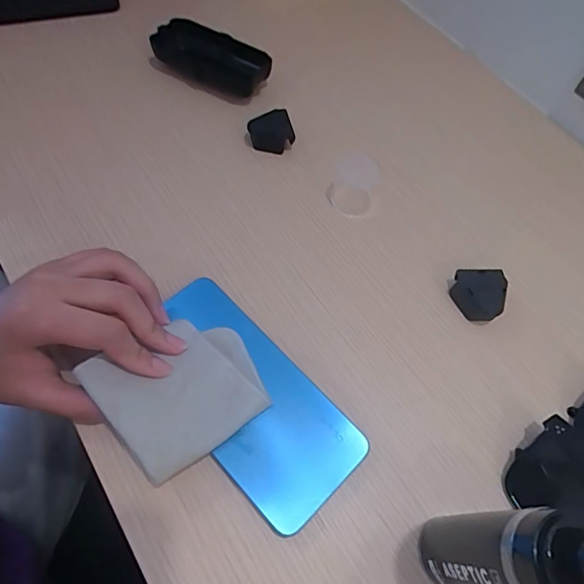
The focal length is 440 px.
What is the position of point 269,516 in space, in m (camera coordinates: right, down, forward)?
(-0.012, 0.126, 0.248)

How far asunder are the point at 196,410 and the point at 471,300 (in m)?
0.201

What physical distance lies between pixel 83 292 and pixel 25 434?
351mm

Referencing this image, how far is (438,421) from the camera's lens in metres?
0.289

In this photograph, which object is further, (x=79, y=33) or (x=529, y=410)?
(x=79, y=33)

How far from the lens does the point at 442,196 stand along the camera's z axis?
1.215ft

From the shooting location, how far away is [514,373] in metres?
0.310

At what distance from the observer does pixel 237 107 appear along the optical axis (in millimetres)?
410

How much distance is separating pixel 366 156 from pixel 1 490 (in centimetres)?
51.0

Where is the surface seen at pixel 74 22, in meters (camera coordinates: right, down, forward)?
(-0.217, -0.269, 0.440)

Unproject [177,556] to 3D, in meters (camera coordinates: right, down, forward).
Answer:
(-0.062, 0.143, 0.239)

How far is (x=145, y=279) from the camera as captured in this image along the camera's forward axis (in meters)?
0.277

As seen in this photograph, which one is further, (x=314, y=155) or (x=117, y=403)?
(x=314, y=155)

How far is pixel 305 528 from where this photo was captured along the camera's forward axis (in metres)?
0.249

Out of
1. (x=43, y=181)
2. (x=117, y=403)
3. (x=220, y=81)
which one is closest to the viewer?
(x=117, y=403)

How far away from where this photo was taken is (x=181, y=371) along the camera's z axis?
10.65 inches

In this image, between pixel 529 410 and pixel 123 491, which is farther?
pixel 529 410

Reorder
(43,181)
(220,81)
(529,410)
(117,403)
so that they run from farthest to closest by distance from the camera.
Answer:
(220,81), (43,181), (529,410), (117,403)

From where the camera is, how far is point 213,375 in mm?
269

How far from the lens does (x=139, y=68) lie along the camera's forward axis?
16.90 inches

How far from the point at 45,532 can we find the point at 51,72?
1.604 ft

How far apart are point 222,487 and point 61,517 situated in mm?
384

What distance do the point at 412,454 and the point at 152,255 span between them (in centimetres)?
22.6
